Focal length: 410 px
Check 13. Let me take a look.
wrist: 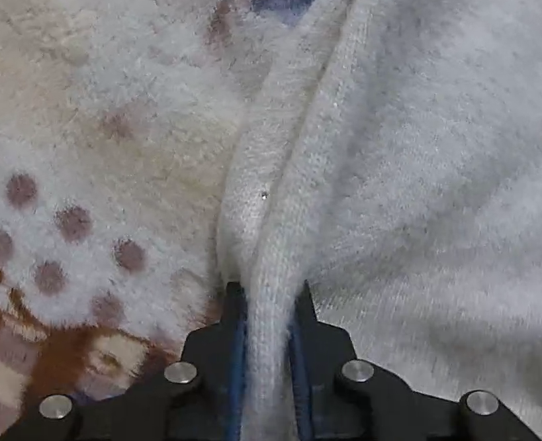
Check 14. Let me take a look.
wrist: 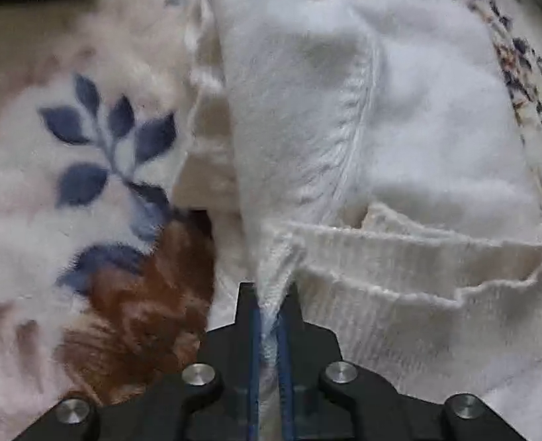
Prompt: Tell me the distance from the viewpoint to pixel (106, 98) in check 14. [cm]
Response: Around 19.0 cm.

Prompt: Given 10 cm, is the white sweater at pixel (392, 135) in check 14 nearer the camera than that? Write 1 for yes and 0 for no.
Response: 0

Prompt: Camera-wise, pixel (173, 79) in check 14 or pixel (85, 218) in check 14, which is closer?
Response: I'd say pixel (85, 218) in check 14.

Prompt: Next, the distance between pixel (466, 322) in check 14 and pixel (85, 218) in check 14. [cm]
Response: I'd say 19.2 cm.

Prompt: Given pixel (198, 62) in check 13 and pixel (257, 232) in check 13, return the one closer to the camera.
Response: Pixel (257, 232) in check 13 is closer to the camera.

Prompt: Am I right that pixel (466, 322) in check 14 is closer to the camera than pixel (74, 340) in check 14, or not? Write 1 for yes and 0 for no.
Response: 0

